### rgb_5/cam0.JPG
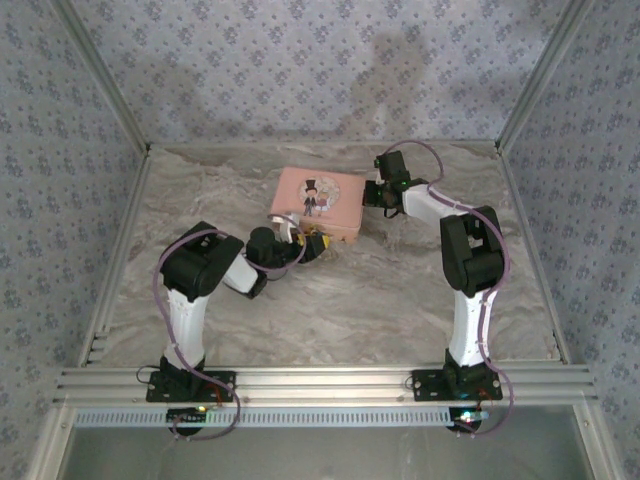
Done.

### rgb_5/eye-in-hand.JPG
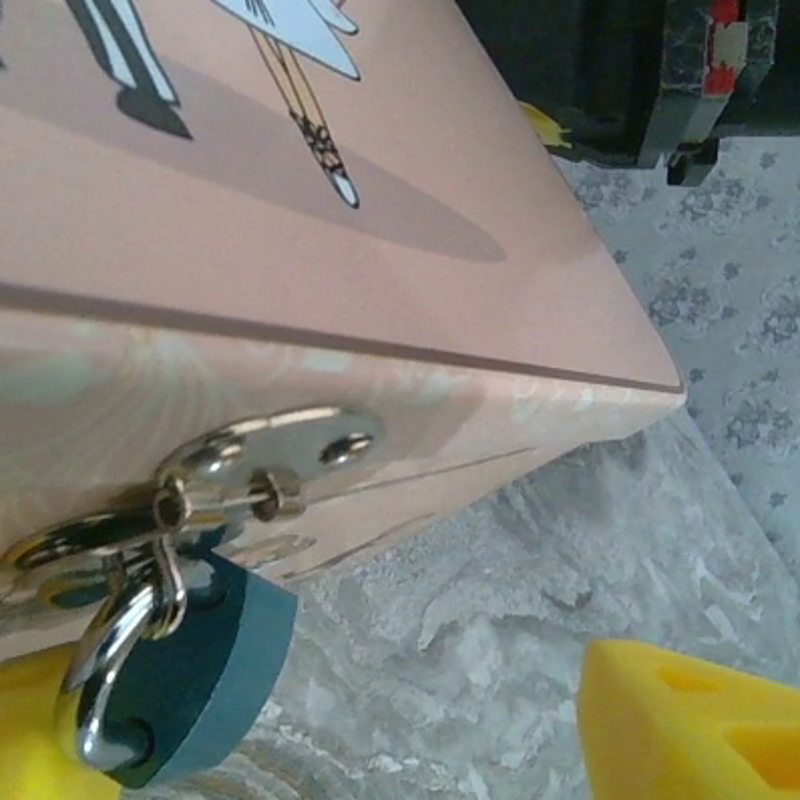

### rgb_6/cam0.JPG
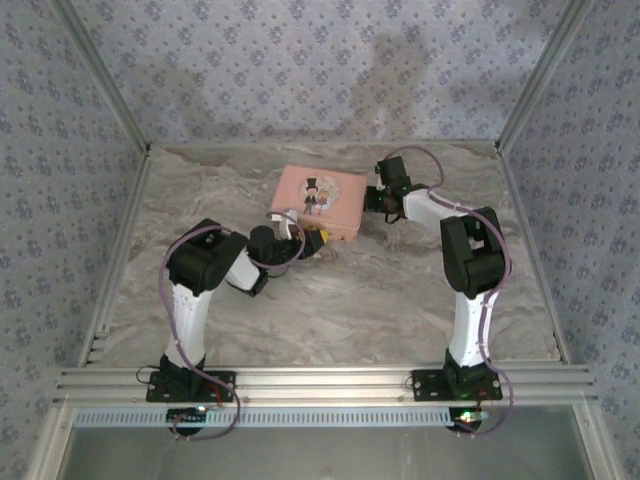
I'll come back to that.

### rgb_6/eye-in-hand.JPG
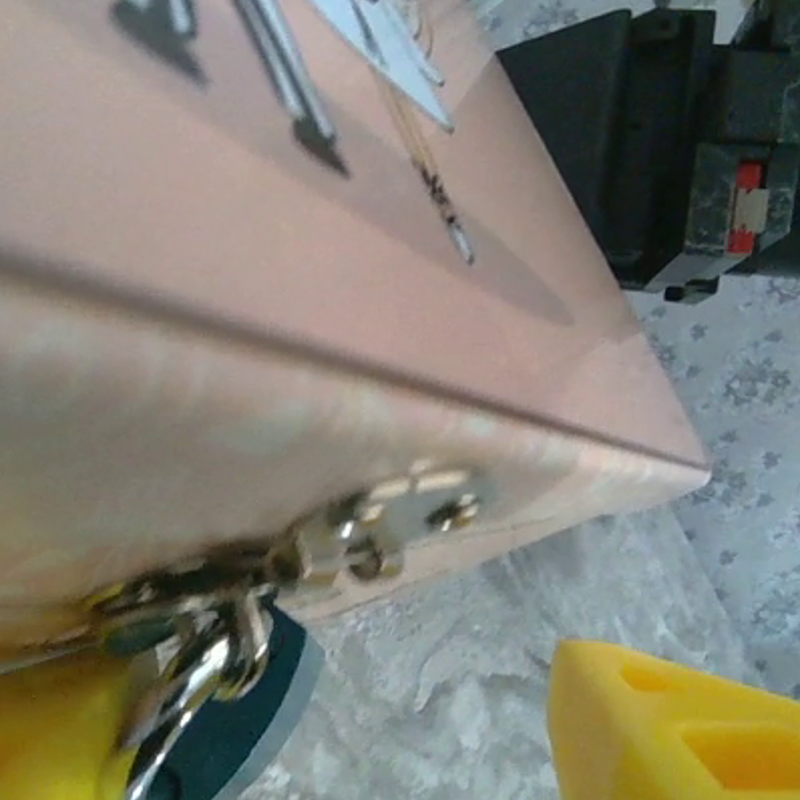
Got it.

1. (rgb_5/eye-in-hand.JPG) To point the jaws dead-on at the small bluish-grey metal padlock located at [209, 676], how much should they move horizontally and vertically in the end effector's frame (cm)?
1.3 to the left / 1.9 up
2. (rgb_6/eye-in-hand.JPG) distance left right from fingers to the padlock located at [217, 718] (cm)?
1.5 to the left
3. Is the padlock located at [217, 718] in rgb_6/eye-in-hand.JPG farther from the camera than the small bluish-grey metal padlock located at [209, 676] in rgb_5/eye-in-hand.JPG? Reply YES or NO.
YES
